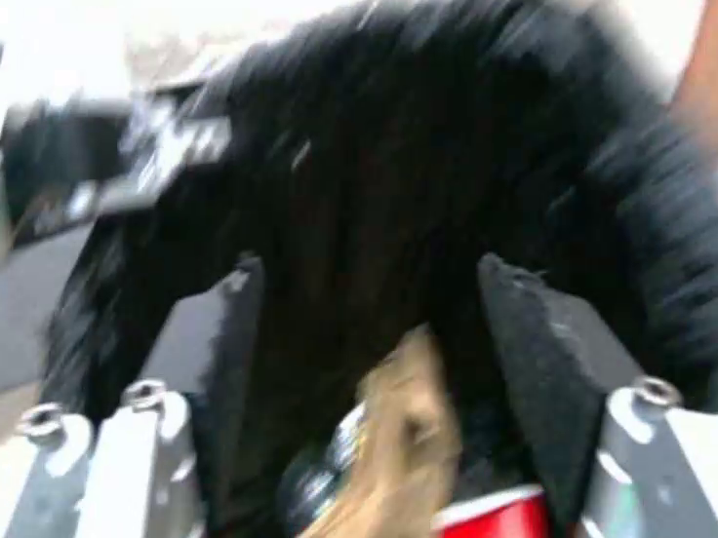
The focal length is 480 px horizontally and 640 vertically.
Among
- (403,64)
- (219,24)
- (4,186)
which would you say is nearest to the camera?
(4,186)

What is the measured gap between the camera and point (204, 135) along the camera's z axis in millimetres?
254

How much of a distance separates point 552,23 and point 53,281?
0.722 m

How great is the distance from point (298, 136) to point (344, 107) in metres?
0.031

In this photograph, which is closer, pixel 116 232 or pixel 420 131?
pixel 116 232

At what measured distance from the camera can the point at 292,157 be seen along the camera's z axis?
29.1cm

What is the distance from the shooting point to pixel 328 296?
33.0 centimetres

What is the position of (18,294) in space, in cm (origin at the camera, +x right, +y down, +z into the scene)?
(-49.9, 2.8, 66.7)

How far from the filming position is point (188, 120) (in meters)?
0.246

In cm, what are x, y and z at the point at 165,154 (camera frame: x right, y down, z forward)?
(-9.6, -4.3, 23.4)

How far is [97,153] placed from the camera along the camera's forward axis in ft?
0.660

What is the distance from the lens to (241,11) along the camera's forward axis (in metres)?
0.692

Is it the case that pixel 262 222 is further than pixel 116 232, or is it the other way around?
pixel 262 222

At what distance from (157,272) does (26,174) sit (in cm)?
8.0

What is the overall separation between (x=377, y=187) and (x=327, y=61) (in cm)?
6.7

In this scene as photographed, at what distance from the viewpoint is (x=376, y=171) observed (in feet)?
0.998

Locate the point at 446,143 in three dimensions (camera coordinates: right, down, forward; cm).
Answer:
(5.2, -5.6, 29.2)

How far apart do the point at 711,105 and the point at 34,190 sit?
1.040 m

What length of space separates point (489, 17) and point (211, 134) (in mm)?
154

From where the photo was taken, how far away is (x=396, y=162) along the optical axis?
302 mm

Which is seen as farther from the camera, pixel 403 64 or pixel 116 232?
pixel 403 64

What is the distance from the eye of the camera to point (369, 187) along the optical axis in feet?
1.011

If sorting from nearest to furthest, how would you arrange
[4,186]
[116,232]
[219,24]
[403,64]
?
[4,186] < [116,232] < [403,64] < [219,24]
